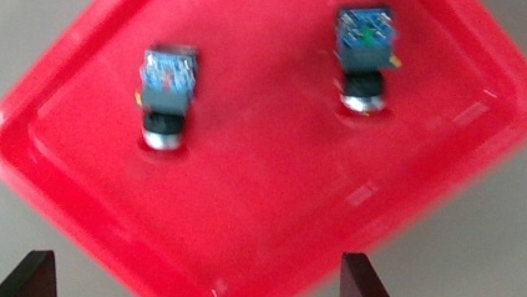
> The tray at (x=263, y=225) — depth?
38.6 cm, roughly.
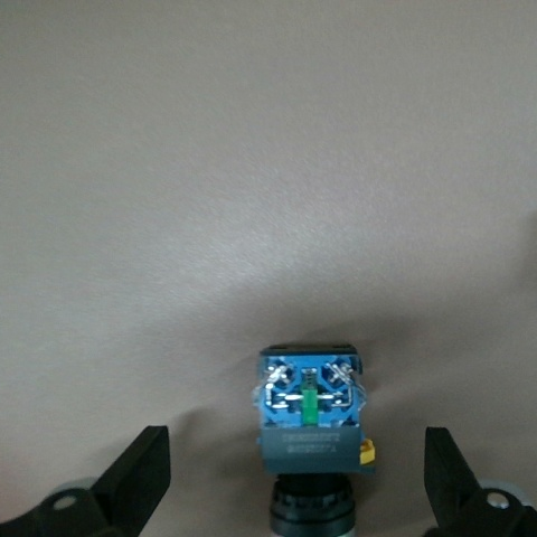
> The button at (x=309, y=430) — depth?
14.5 cm, roughly.
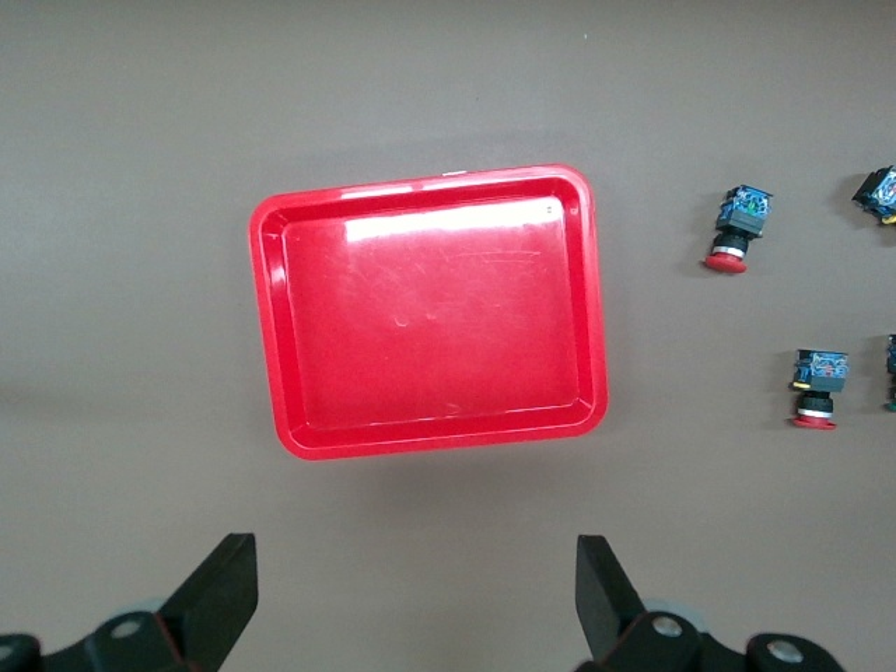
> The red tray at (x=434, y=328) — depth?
55.3 cm, roughly.
